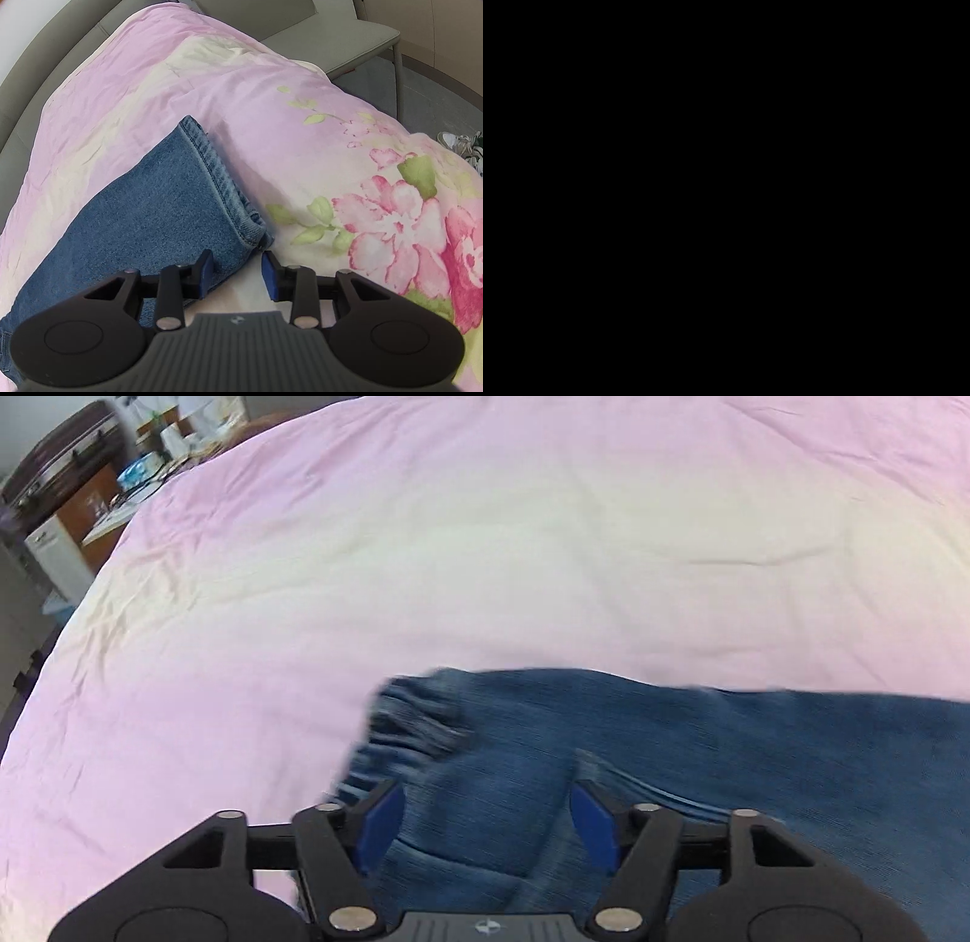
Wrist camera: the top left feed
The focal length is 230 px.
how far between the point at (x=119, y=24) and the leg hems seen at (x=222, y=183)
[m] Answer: 1.028 meters
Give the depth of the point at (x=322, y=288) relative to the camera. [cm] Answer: 8.6 centimeters
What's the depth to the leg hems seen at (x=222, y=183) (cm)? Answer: 17.8 centimeters
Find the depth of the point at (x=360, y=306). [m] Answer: 0.062 meters
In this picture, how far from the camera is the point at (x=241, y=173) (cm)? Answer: 19.1 centimeters
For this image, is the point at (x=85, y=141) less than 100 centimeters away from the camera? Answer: yes
